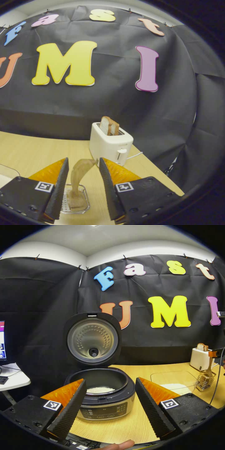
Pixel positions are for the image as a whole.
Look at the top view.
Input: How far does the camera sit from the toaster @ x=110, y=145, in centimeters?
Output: ~32.4 cm
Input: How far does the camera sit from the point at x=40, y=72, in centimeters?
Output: ~43.1 cm
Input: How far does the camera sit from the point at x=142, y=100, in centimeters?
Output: ~56.4 cm
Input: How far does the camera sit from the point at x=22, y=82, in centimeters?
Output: ~41.2 cm
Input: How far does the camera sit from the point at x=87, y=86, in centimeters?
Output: ~49.5 cm
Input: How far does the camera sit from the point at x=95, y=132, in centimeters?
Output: ~43.1 cm
